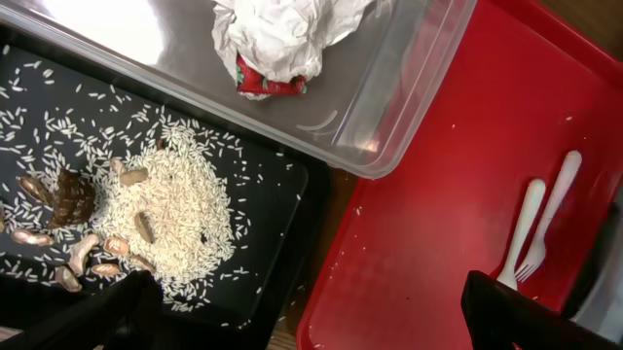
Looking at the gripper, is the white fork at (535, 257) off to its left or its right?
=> Right, I think.
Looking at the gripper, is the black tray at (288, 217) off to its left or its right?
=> Left, I think.
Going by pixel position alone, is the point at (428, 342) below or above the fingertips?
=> In the picture, the point at (428, 342) is below the fingertips.
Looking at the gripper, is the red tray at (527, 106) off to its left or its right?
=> Right, I think.
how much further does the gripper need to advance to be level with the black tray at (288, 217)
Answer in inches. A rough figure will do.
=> 7 inches in the pointing direction.
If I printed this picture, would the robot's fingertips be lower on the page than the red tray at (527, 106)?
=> Yep.
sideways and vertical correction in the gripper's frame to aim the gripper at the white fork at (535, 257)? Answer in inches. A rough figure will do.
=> Move the gripper 10 inches right and 6 inches down.
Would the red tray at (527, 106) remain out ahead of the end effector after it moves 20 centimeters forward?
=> Yep.
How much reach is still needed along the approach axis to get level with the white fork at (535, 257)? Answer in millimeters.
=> The white fork at (535, 257): 203 millimeters.
